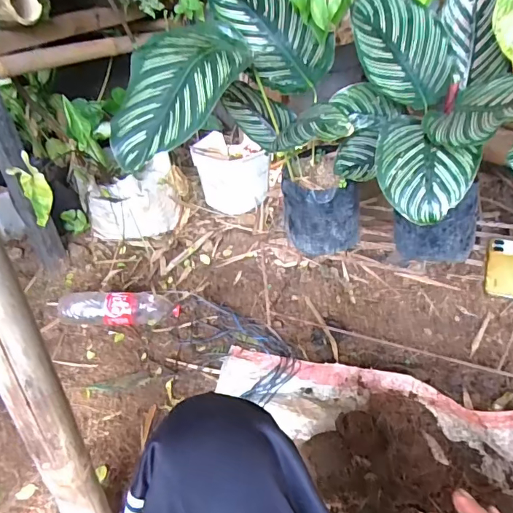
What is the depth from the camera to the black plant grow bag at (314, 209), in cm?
86.6
